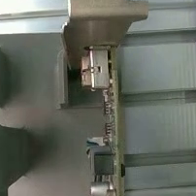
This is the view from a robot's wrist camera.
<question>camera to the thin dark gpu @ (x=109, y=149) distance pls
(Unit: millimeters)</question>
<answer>151 millimetres</answer>
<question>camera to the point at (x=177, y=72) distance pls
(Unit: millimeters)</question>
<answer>258 millimetres</answer>
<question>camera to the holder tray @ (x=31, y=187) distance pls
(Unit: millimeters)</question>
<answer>242 millimetres</answer>
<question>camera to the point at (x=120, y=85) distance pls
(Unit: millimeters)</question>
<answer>255 millimetres</answer>
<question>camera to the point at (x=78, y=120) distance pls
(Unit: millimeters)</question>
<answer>248 millimetres</answer>
